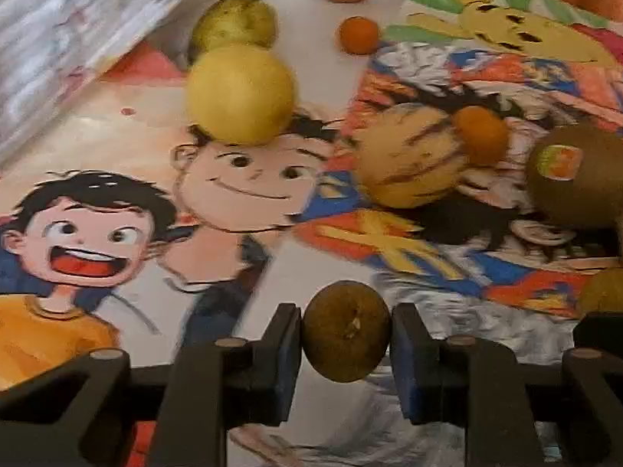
(1) If the big yellow fruit at pixel [240, 93] were in the middle of the frame, which direction, left or right, would the camera turn to put the brown kiwi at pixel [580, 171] there instead?
[A] left [B] right
Solution: B
(2) If the small brownish-yellow fruit at pixel [346, 324] were moved to exactly where the brown kiwi is, would it look smaller in the photo?
[A] no [B] yes
Solution: B
(3) Taking error as where the robot ended minus where it should be, in image x increasing rightward: if it should be at the big yellow fruit at pixel [240, 93] but ended at the brown kiwi, is the error positive or negative?
[A] positive [B] negative
Solution: A
